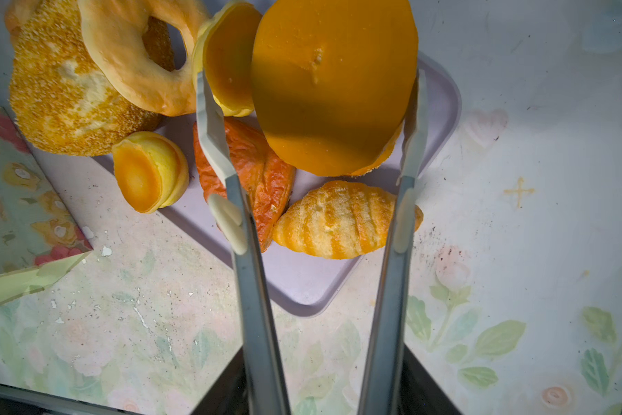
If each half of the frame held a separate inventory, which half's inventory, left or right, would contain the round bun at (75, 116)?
left
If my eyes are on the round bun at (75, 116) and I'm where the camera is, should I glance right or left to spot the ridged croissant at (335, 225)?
right
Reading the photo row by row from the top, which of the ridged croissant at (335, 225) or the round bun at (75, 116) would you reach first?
the round bun
